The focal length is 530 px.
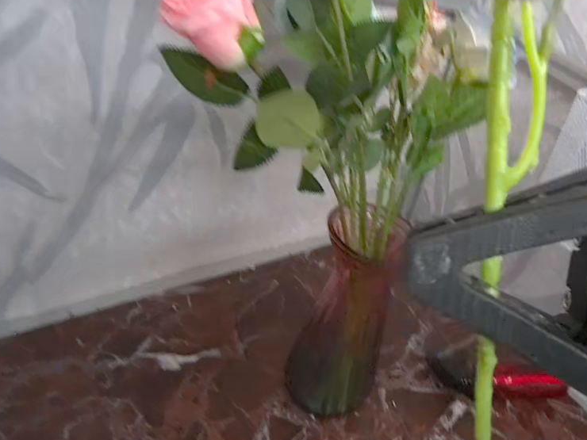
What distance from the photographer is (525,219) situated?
0.415ft

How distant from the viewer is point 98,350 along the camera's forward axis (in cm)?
64.9

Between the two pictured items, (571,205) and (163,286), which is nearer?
(571,205)

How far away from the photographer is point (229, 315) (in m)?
0.719

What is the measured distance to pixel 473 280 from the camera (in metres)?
0.138

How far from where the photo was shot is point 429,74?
50.2 cm

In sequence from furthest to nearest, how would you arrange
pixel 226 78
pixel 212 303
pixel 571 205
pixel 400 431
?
pixel 212 303
pixel 400 431
pixel 226 78
pixel 571 205

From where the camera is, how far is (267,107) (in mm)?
359

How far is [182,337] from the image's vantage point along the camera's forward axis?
2.229ft

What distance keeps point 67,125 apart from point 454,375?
0.503 metres

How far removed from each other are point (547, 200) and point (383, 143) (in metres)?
0.403

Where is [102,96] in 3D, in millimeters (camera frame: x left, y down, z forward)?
(179, -116, 615)

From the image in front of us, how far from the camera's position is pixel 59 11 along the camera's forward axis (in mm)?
552

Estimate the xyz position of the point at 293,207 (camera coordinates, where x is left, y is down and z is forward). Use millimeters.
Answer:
(-9, -18, 849)

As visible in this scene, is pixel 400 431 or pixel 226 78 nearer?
pixel 226 78

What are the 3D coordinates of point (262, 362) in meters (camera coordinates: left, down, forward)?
(0.030, 0.159, 0.666)

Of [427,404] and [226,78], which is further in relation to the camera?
[427,404]

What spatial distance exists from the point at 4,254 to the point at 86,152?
5.00 inches

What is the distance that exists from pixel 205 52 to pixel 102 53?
0.895 feet

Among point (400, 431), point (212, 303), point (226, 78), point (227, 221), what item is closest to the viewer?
point (226, 78)

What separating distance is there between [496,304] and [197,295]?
62.9 centimetres

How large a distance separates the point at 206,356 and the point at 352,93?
35.0cm

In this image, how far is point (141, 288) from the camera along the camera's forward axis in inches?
28.83
